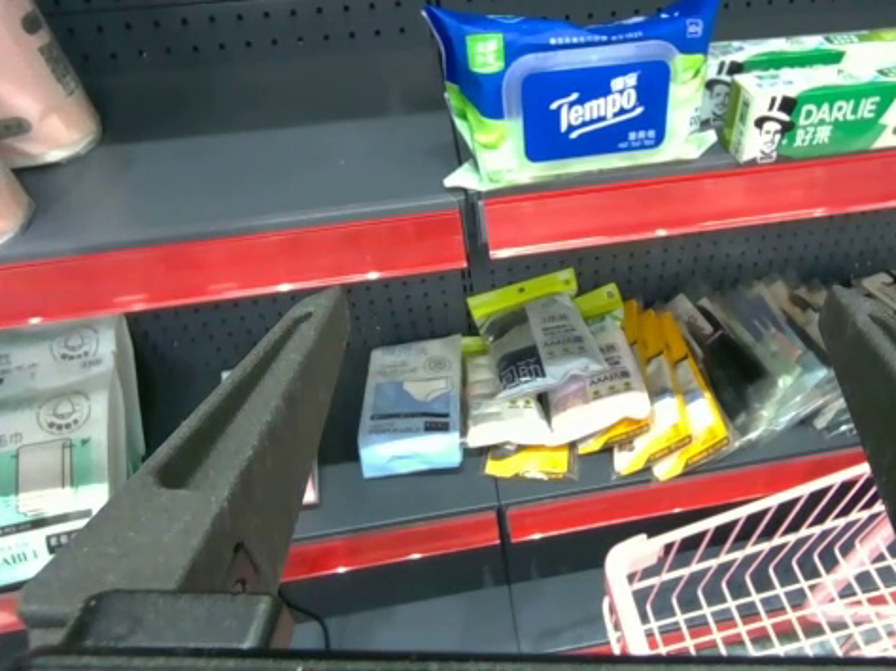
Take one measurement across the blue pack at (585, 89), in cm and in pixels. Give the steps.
Actual size: about 16.6 cm
Opposite edges: (447, 97), (702, 83)
Apparent size = sqrt((702 - 447)^2 + (97 - 83)^2) = 255 px
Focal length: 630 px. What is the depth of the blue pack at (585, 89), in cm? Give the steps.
Distance from the camera = focal length * actual size / apparent size = 630 * 16.6 / 255 = 41.0 cm
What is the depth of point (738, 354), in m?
0.846
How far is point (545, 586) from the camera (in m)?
1.023
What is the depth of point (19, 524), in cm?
65.9
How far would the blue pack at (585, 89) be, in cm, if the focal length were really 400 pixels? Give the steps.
Distance from the camera = focal length * actual size / apparent size = 400 * 16.6 / 255 = 26.0 cm
